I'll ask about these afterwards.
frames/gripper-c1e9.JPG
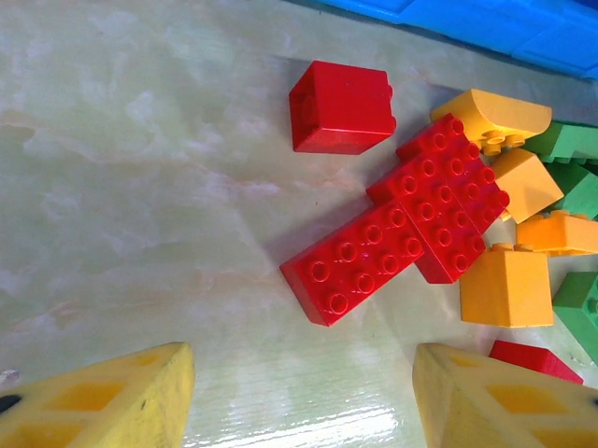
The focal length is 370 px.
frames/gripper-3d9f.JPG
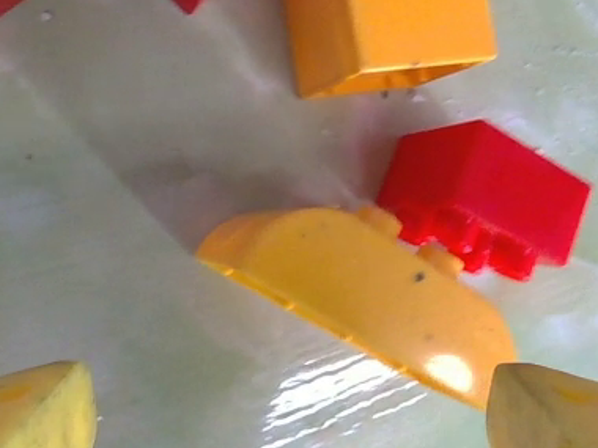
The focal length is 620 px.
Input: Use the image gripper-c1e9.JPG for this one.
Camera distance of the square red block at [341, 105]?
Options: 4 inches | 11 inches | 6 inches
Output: 6 inches
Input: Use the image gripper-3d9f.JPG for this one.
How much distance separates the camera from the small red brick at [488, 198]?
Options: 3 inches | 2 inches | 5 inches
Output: 5 inches
